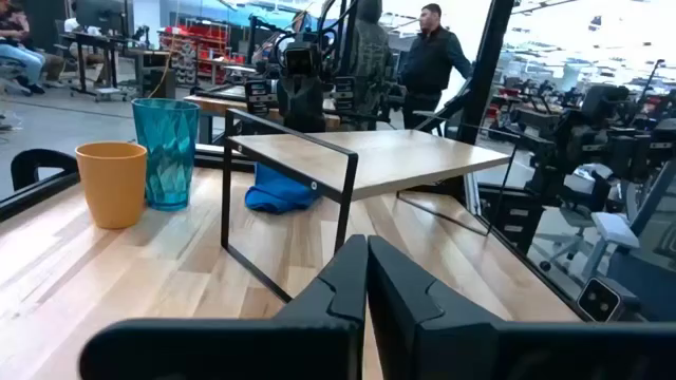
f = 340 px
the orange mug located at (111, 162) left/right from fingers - Left by 0.287 meters.
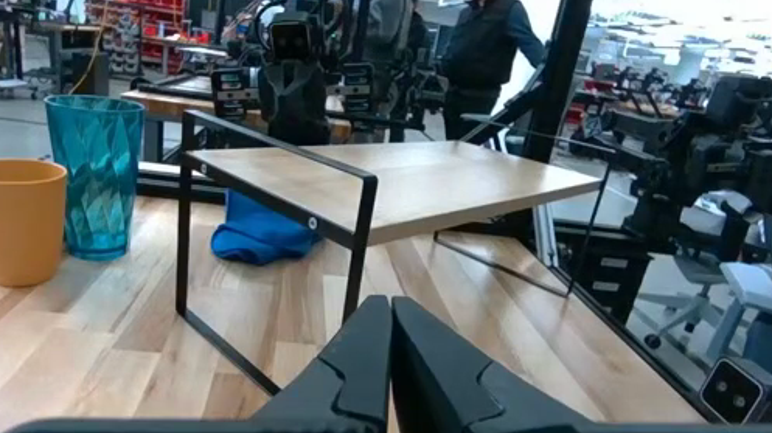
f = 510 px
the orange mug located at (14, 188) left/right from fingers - Left by 0.287 meters.
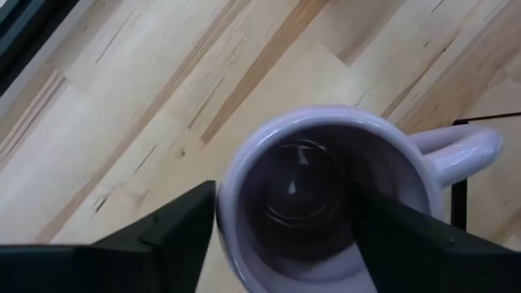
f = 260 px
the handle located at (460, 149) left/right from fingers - Right by 0.063 meters.
